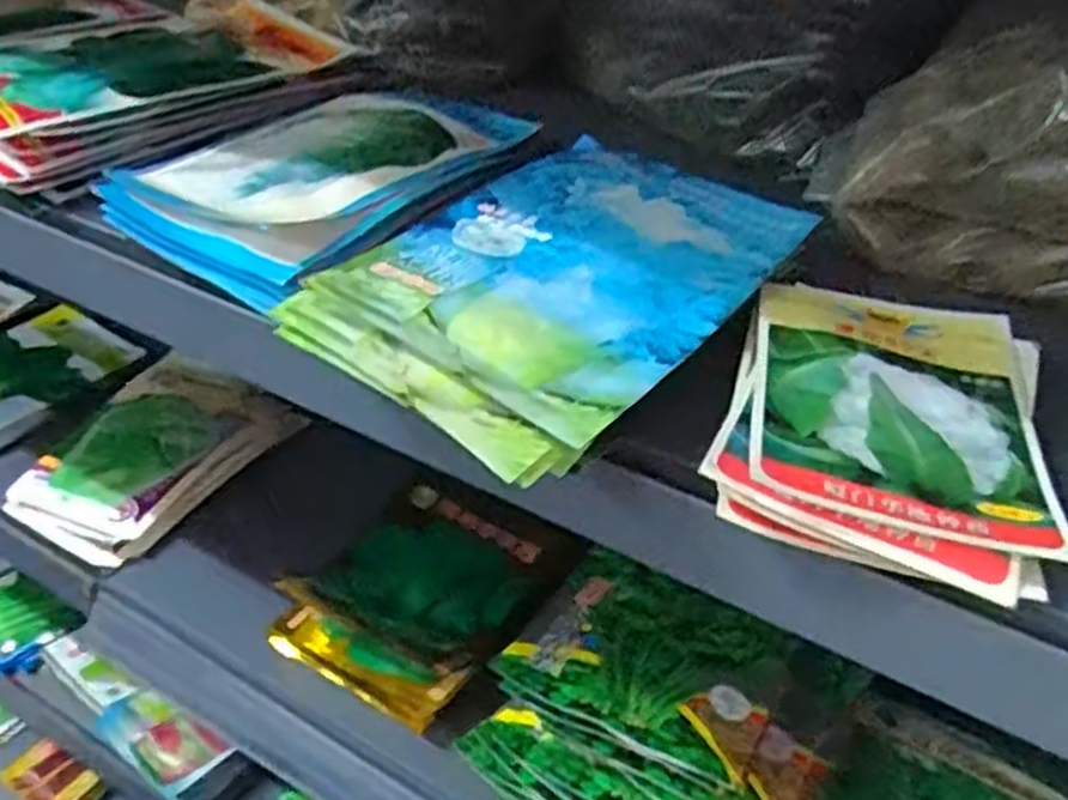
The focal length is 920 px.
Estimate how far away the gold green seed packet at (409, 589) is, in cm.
62.9
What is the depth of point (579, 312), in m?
0.334
